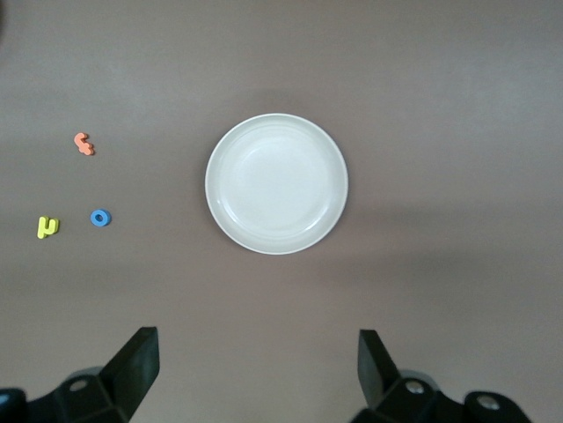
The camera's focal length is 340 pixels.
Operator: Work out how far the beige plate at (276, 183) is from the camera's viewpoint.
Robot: ~49.6cm
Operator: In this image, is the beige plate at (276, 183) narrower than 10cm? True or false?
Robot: false
